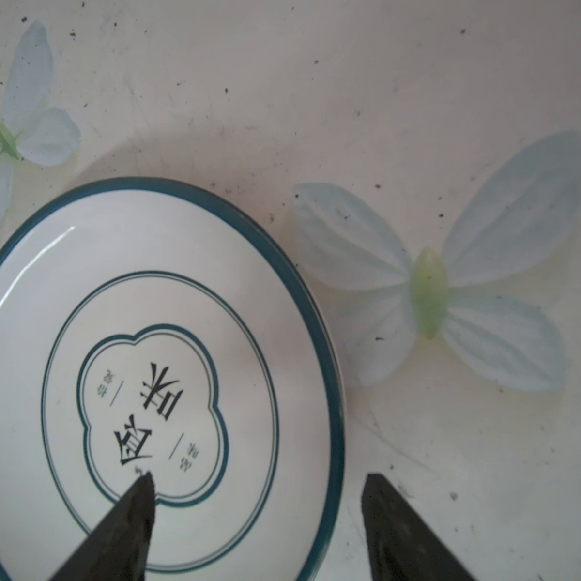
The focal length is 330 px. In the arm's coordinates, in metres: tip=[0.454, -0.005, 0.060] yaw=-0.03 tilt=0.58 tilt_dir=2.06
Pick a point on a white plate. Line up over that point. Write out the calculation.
White plate: at (30, 362)
Going straight down, the gripper lands at: (279, 454)
Offset right in the picture: about -0.121 m
Offset up in the picture: about 0.027 m
Picture right, in the arm's axes = (cos(yaw), sin(yaw)) = (cos(-0.03), sin(-0.03)) = (1.000, -0.030)
Picture up, in the arm's axes = (-sin(yaw), cos(yaw)) = (0.030, 1.000)
Move = offset right * picture right + offset up * picture up = -0.121 * (1.000, -0.030) + 0.027 * (0.030, 1.000) = (-0.120, 0.031) m
New position = tip + move = (0.454, -0.005) + (-0.120, 0.031) = (0.334, 0.026) m
Distance to move = sqrt((-0.120)^2 + 0.031^2) = 0.124 m
Already lined up (within 0.02 m)? 0.124 >= 0.02, so no
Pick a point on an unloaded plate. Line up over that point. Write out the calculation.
Unloaded plate: at (145, 301)
Going straight down, the gripper lands at: (279, 454)
Offset right in the picture: about -0.060 m
Offset up in the picture: about 0.054 m
Picture right, in the arm's axes = (cos(yaw), sin(yaw)) = (cos(-0.03), sin(-0.03)) = (1.000, -0.030)
Picture up, in the arm's axes = (-sin(yaw), cos(yaw)) = (0.030, 1.000)
Move = offset right * picture right + offset up * picture up = -0.060 * (1.000, -0.030) + 0.054 * (0.030, 1.000) = (-0.058, 0.056) m
New position = tip + move = (0.454, -0.005) + (-0.058, 0.056) = (0.396, 0.051) m
Distance to move = sqrt((-0.058)^2 + 0.056^2) = 0.081 m
Already lined up (within 0.02 m)? 0.081 >= 0.02, so no
